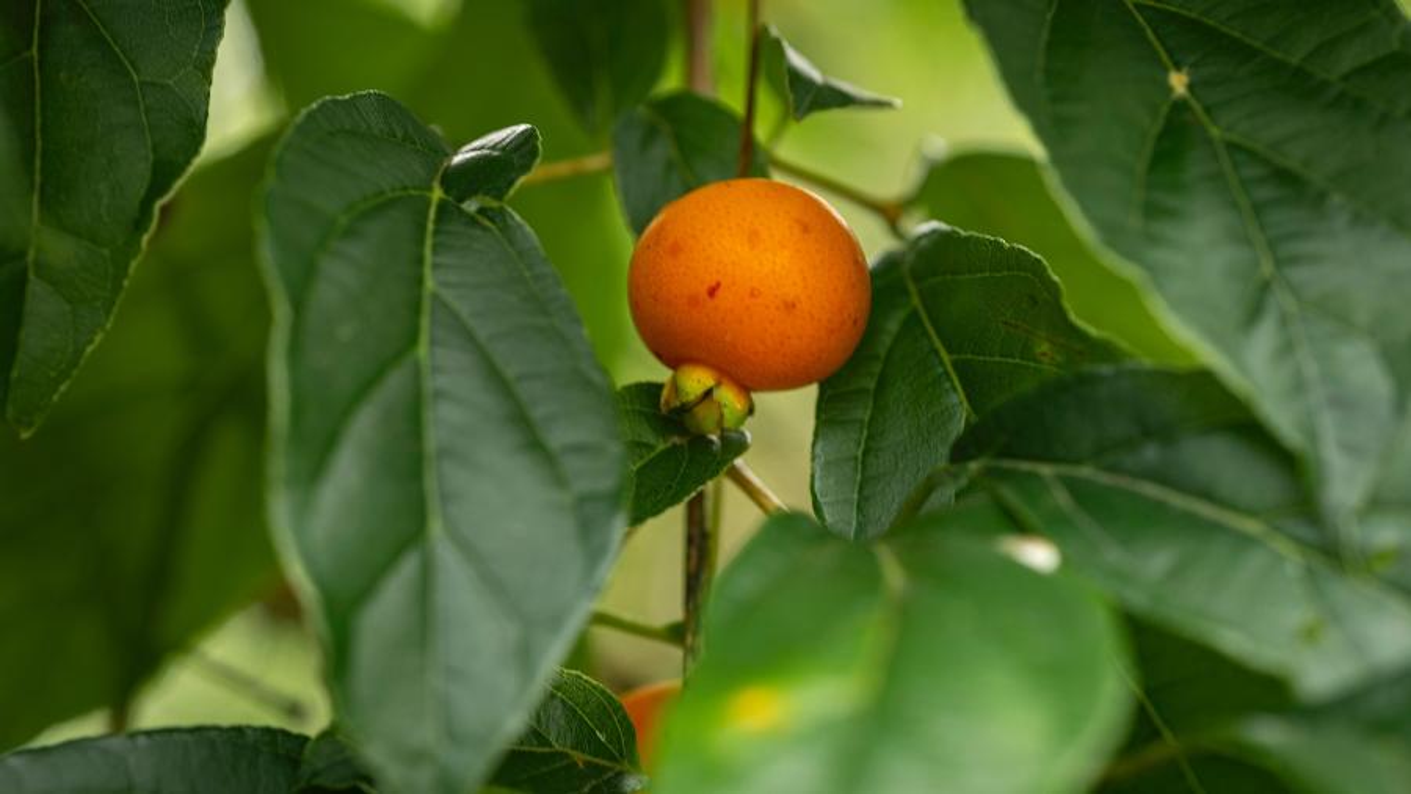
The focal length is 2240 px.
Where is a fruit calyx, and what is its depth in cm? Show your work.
Location: (706, 400)
Edge pixels: (663, 386), (750, 415)
Span in pixels = √((750 - 663)² + (415 - 386)²) = 92 px
Physical span ≈ 1.9 cm
Depth = focal length × physical span / span in pixels = 2240 × 1.9 / 92 = 46.3 cm
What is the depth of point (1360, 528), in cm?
38.3
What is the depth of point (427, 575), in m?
0.373
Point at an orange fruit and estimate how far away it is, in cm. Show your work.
Location: (750, 283)
Edge pixels: (634, 264), (869, 305)
Span in pixels = √((869 - 634)² + (305 - 264)²) = 239 px
Physical span ≈ 4.9 cm
Depth = focal length × physical span / span in pixels = 2240 × 4.9 / 239 = 45.9 cm
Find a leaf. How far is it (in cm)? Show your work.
Location: (935, 369)
Edge pixels: (816, 510), (1032, 256)
Span in pixels = √((1032 - 816)² + (510 - 256)²) = 333 px
Physical span ≈ 7.2 cm
Depth = focal length × physical span / span in pixels = 2240 × 7.2 / 333 = 48.4 cm
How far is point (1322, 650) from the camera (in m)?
0.373
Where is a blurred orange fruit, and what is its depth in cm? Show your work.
Location: (649, 714)
Edge pixels: (642, 766), (656, 683)
Span in pixels = √((656 - 642)² + (766 - 683)²) = 84 px
Physical span ≈ 1.9 cm
Depth = focal length × physical span / span in pixels = 2240 × 1.9 / 84 = 50.7 cm
